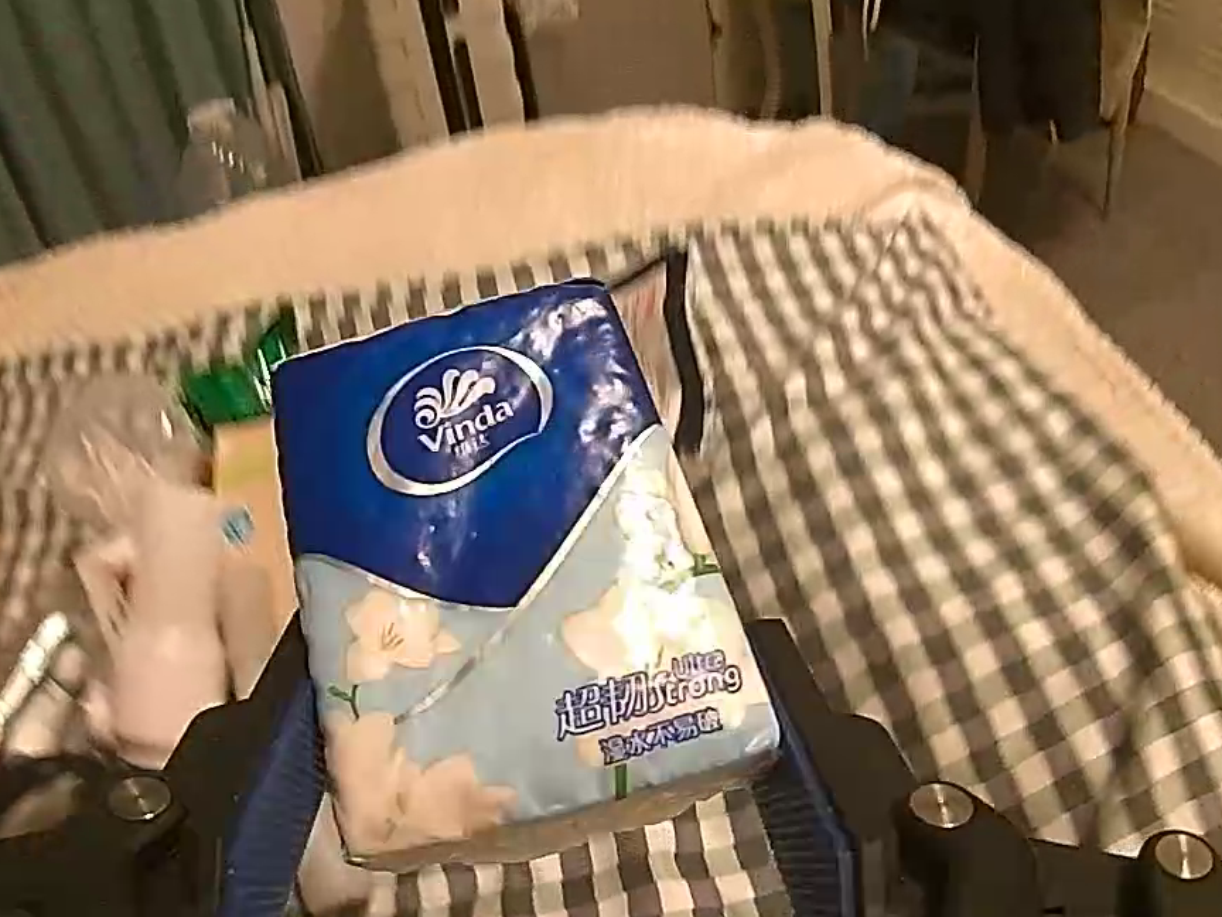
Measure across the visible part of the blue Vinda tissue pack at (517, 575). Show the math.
Actual size ≈ 4.9 cm
Opposite edges: (307, 639), (699, 521)
Size in pixels = √((699 - 307)² + (639 - 521)²) = 409 px
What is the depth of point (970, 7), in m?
1.220
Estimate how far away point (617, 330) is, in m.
0.117
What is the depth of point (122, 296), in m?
0.527
